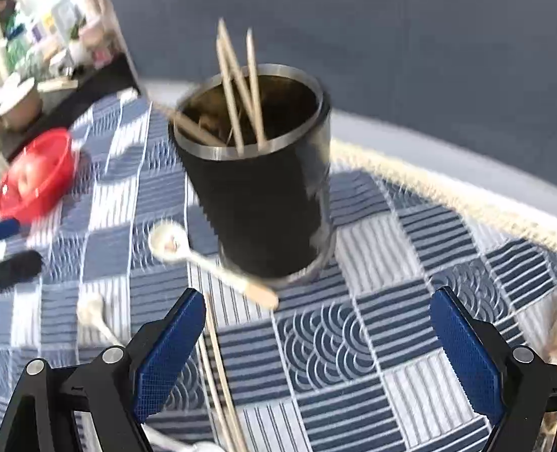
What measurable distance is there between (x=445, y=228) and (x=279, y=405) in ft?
0.77

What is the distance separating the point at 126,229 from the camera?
13.51 inches

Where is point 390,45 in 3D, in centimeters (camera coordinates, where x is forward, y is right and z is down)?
(28.3, 11.9, -19.9)

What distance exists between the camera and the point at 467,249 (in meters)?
0.27

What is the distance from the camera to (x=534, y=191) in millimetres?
294

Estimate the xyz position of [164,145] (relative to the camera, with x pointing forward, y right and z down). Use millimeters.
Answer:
(421, -168, -114)

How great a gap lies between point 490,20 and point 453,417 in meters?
0.36

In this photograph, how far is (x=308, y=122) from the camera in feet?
0.54

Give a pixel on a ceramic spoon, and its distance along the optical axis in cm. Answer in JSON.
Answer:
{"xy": [174, 243], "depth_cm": 31.8}

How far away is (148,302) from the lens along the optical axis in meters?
0.29

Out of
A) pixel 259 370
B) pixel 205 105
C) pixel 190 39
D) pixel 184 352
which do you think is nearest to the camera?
pixel 184 352

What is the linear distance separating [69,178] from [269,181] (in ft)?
1.31

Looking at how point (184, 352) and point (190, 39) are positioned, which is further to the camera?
point (190, 39)

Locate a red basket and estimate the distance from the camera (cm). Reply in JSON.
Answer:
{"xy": [53, 154], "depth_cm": 39.5}

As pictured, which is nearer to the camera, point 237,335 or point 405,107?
point 237,335

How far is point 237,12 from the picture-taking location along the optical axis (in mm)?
344

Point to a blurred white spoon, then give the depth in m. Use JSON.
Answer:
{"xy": [91, 311], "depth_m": 0.286}

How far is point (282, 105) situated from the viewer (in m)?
0.22

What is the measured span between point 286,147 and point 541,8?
278 mm

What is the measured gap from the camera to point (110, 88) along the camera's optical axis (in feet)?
1.82

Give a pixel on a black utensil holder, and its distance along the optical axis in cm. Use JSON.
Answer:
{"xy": [260, 175], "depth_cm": 16.4}
